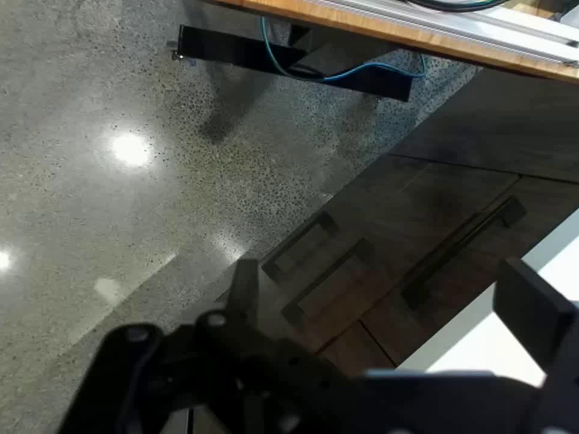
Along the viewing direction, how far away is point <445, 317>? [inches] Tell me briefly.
Looks like 22.6 in.

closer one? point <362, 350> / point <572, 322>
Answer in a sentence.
Point <572, 322> is closer.

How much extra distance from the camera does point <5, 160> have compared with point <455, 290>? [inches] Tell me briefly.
Estimated 23.1 in.

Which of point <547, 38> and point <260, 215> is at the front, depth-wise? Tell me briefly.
Closer: point <547, 38>

